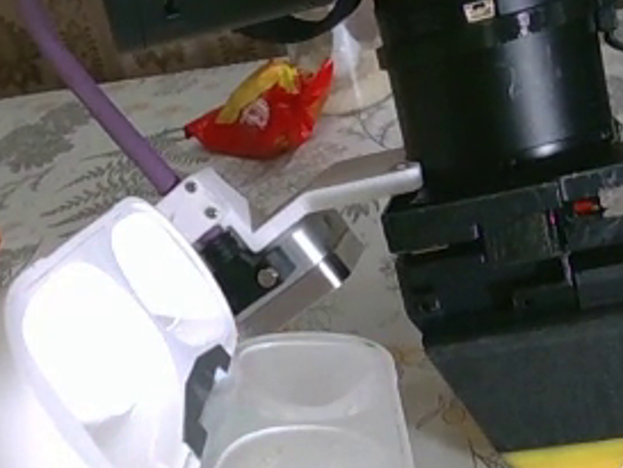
### Am I right that the spot at pixel column 53, row 135 is closer to the camera than the spot at pixel column 405, row 81, or not? Reply YES or NO.
NO

### Am I right that the spot at pixel column 416, row 407 is closer to the camera than the spot at pixel column 551, row 186, or not? Reply YES or NO.
NO

### Am I right that the spot at pixel column 450, row 256 is closer to the camera than the spot at pixel column 85, row 286, or not? Reply YES or NO.
NO

### Depth estimate for the spot at pixel column 179, row 434, please. [inches] Just the number.
2.8

### If you stretched a string from the spot at pixel column 450, row 256 straight to the spot at pixel column 53, row 135, how long would it be? [inches] Just the number.
18.8

### Give me the direct distance from the spot at pixel column 405, row 81 to the spot at pixel column 85, row 286. [inches] Just the number.
6.7

